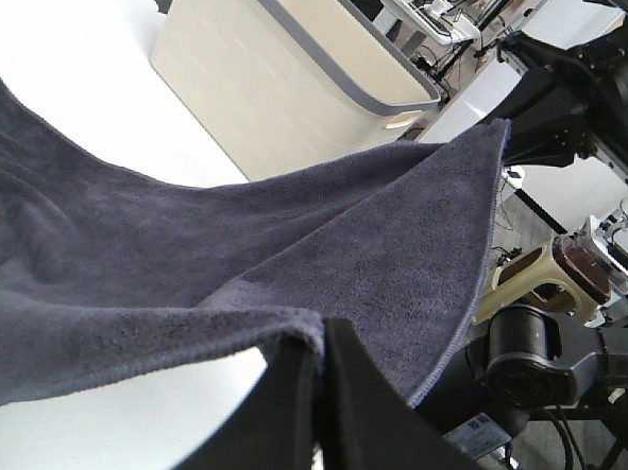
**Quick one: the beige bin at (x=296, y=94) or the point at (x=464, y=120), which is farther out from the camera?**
the point at (x=464, y=120)

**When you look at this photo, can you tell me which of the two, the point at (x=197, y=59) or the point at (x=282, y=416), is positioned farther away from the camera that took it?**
the point at (x=197, y=59)

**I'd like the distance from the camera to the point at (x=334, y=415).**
8.7cm

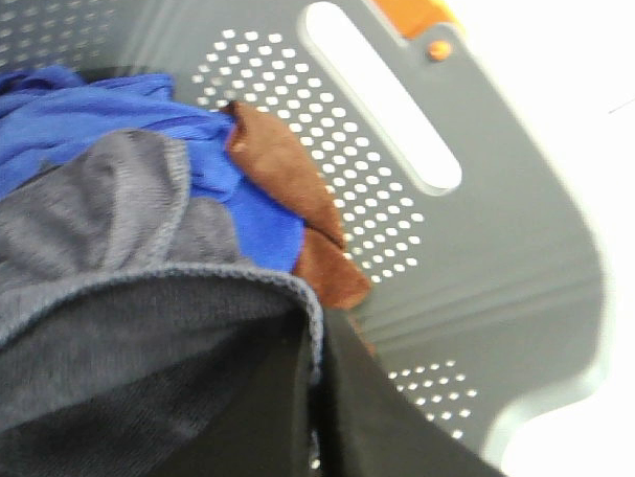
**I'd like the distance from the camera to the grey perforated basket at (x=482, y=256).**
26.4cm

